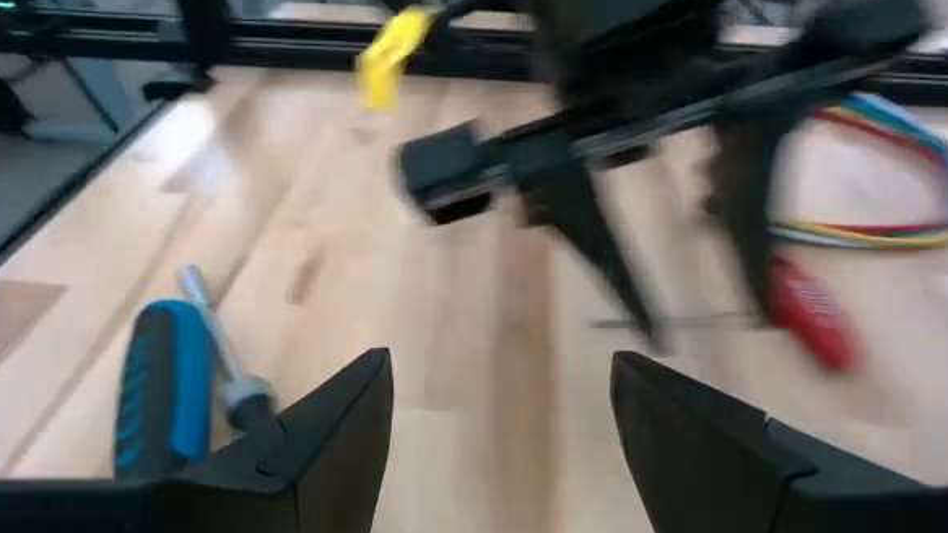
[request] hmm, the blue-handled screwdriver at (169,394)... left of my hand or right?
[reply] left
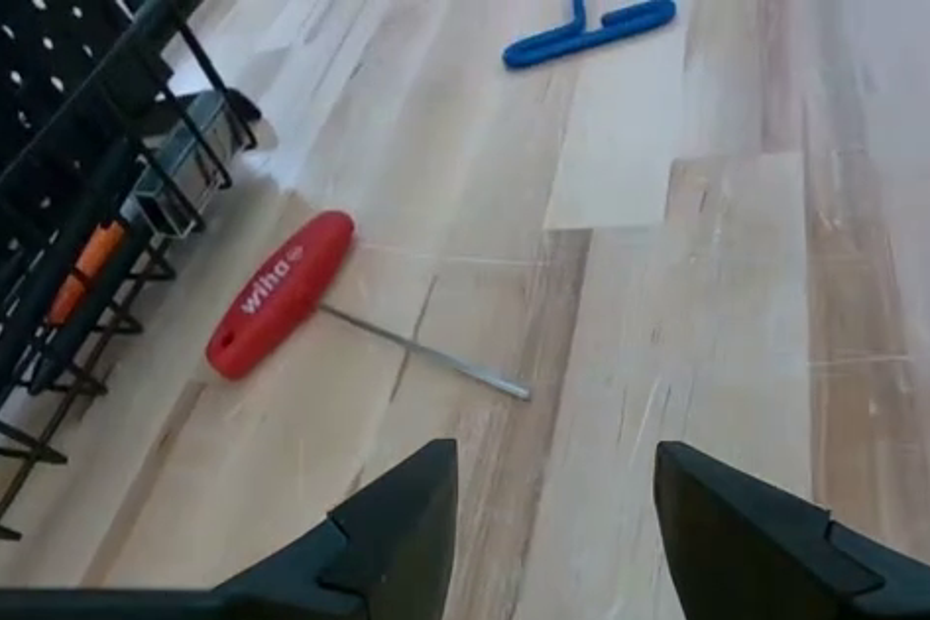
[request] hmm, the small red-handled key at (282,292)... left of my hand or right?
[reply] left
